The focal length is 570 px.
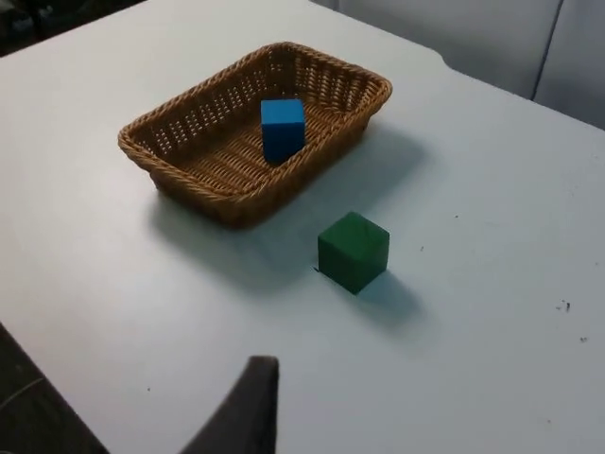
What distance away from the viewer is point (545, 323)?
53.1 cm

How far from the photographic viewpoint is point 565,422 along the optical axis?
464 millimetres

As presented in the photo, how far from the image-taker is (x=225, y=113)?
736 millimetres

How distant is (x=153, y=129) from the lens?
663 mm

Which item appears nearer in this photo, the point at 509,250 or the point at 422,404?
the point at 422,404

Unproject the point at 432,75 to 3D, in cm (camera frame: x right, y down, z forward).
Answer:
(19.0, -24.6, 84.4)

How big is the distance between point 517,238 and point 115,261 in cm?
41.8

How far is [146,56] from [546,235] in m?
0.634

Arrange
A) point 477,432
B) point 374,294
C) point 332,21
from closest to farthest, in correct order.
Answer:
point 477,432 < point 374,294 < point 332,21

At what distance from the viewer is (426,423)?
1.525 ft

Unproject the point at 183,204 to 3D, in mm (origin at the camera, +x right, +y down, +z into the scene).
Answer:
(-133, -44, 652)

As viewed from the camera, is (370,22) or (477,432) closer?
(477,432)

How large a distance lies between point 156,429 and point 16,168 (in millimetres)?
408

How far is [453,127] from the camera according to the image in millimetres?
752

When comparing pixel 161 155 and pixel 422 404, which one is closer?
pixel 422 404

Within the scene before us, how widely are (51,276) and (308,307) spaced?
261 mm

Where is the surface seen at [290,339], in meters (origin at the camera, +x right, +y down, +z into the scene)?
(-0.010, 0.087, 0.523)

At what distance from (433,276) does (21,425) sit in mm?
1152

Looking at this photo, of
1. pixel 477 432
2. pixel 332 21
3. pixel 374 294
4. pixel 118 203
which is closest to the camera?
pixel 477 432

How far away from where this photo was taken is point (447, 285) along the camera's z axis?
566 mm

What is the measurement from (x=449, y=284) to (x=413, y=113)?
298mm

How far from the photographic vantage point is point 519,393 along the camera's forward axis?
482 millimetres

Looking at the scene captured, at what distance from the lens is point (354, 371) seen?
0.499 meters
